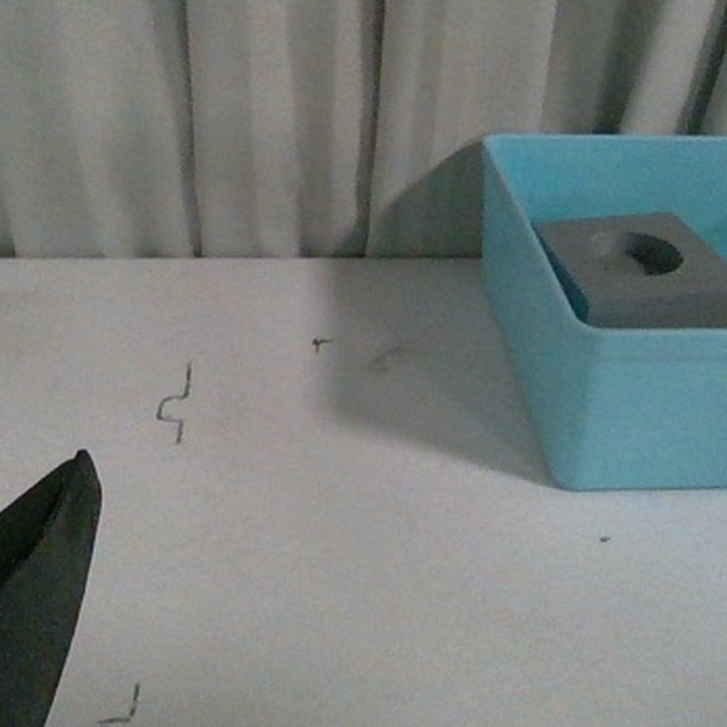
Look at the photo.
**Question:** Along the approach vector, what's the offset from the TCP to the box near (721, 395)? (in inches) Tell me briefly.
**Answer:** 8.9 in along the approach axis.

**Question:** lateral delta fingertips to the box near (721, 395)
(in inches) Tell me briefly.
**Answer:** About 6.5 in to the right.

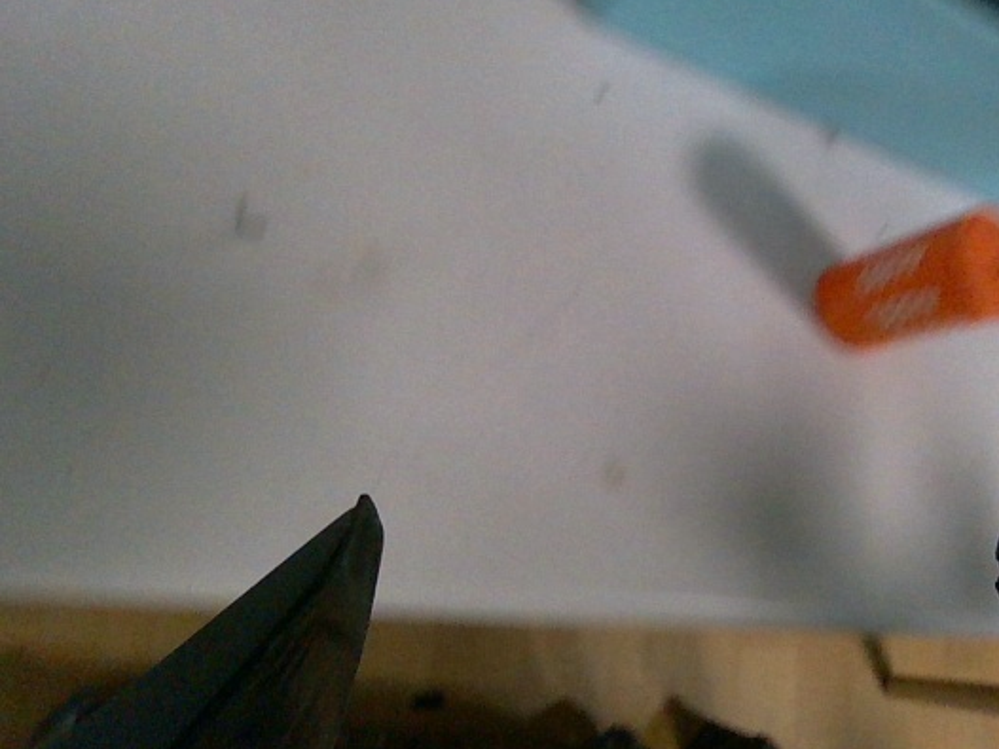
**Question:** Along the approach vector, what's the offset from the TCP to the orange cylinder near (924, 277)? (in inches) Tell me briefly.
**Answer:** 8.0 in along the approach axis.

**Question:** lateral delta fingertips to the orange cylinder near (924, 277)
(in inches) Tell me briefly.
**Answer:** About 4.7 in to the right.

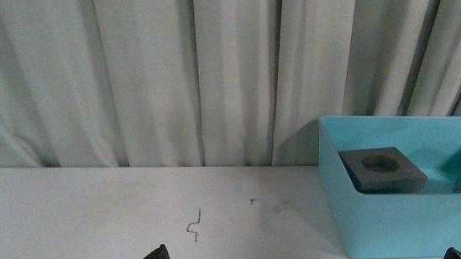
**Question:** Along the approach vector, what's the offset from the TCP to the box near (404, 223)? (in inches) Tell me briefly.
**Answer:** 9.0 in along the approach axis.

**Question:** lateral delta fingertips to the box near (404, 223)
(in inches) Tell me briefly.
**Answer:** About 5.8 in to the right.

